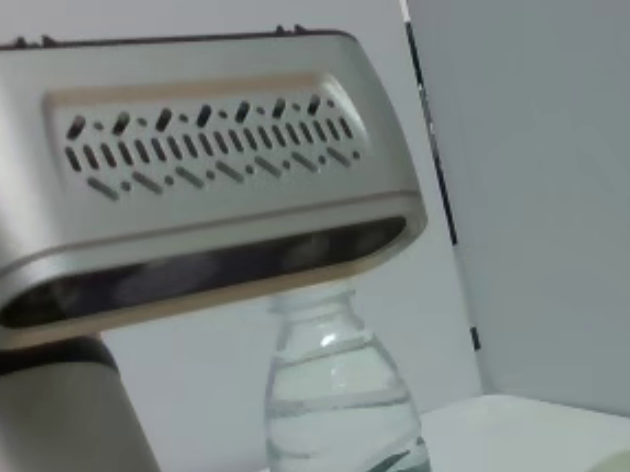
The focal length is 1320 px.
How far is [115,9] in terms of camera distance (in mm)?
882

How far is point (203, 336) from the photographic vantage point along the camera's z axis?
2.974 ft

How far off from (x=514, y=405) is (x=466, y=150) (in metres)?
0.18

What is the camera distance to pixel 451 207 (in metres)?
0.96

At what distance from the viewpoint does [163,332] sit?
0.90 meters

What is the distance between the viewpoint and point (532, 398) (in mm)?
920

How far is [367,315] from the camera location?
3.102 ft

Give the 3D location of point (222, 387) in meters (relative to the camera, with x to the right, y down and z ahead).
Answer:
(-0.062, 0.103, 0.912)

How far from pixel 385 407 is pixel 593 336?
37.4cm

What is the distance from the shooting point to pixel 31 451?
278mm

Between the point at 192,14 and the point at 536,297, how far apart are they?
0.969ft

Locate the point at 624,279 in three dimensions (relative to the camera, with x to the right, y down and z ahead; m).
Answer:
(0.188, 0.026, 0.794)

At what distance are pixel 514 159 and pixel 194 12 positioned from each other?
0.760ft

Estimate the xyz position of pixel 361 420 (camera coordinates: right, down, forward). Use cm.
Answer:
(1.7, 6.8, 49.1)

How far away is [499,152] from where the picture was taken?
88.7cm

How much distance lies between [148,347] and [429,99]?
0.862ft

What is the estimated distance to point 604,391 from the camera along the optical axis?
84.1 centimetres

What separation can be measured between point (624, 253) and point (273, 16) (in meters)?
0.30
